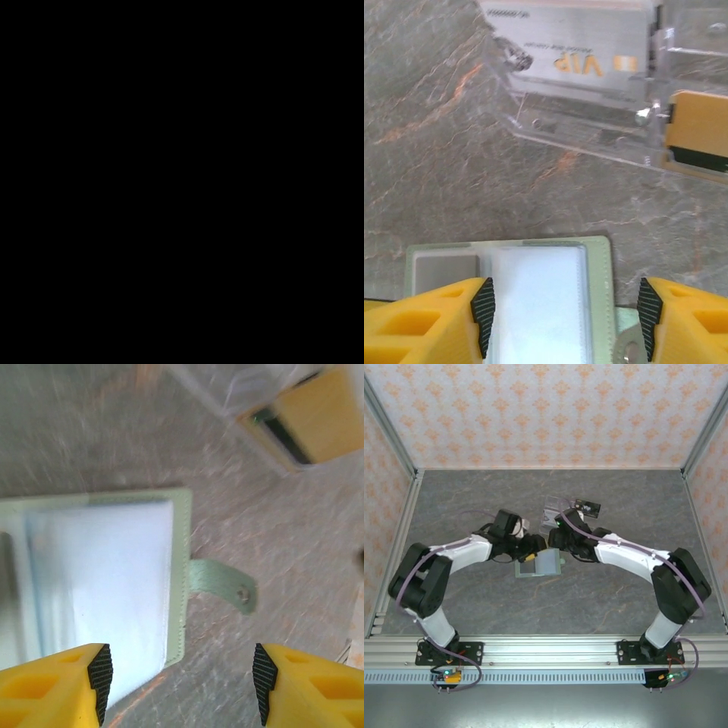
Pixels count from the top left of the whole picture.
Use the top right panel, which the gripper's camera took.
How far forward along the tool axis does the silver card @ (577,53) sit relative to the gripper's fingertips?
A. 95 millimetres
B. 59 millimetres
A
